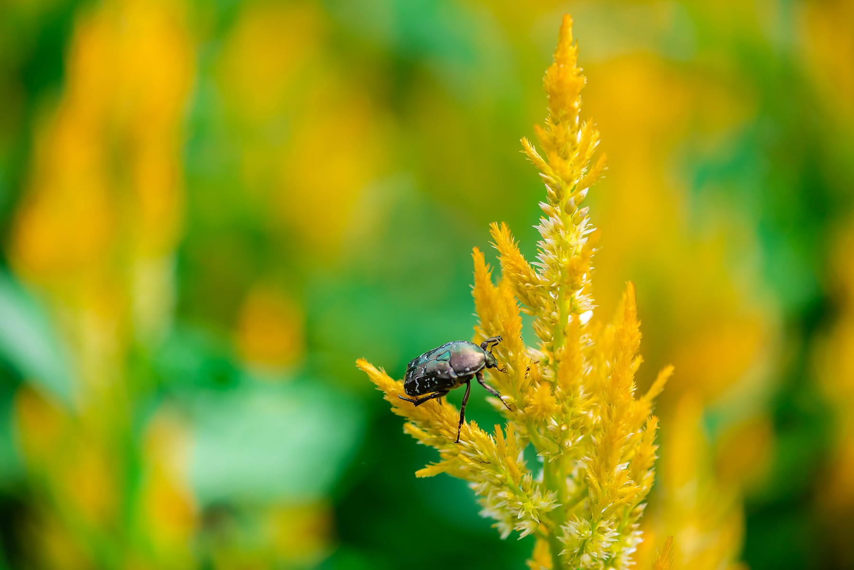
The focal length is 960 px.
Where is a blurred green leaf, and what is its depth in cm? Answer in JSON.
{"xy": [272, 441], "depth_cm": 39.7}
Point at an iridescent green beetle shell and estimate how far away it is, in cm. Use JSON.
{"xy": [446, 367], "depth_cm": 20.8}
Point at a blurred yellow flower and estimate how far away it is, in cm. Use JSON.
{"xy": [269, 329], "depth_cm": 35.5}
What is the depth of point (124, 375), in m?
0.31
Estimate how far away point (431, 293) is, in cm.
48.9
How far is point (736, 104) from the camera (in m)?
0.50
